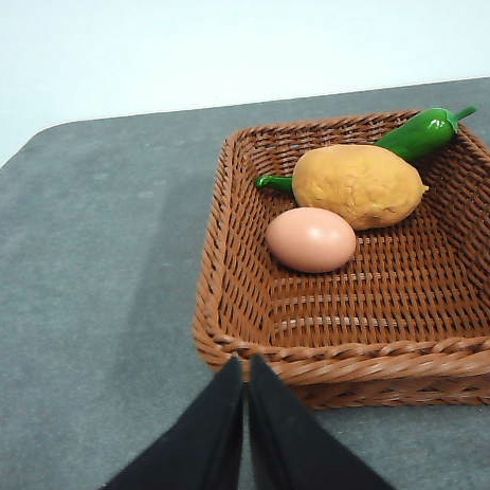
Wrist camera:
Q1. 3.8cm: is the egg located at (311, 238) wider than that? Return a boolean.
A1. true

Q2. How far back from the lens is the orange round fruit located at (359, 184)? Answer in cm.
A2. roughly 32.8cm

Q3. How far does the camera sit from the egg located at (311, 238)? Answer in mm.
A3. roughly 305mm

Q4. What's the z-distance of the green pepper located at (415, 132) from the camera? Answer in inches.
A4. roughly 14.8in

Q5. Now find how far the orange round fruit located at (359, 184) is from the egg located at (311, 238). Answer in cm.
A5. roughly 5.7cm

